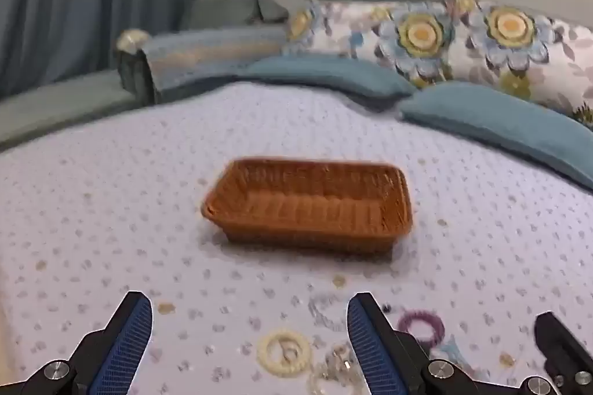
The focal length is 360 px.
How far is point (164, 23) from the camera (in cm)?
228.8
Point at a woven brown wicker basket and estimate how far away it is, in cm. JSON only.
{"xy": [341, 206], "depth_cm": 57.0}
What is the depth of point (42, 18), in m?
1.758
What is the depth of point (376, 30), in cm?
111.2
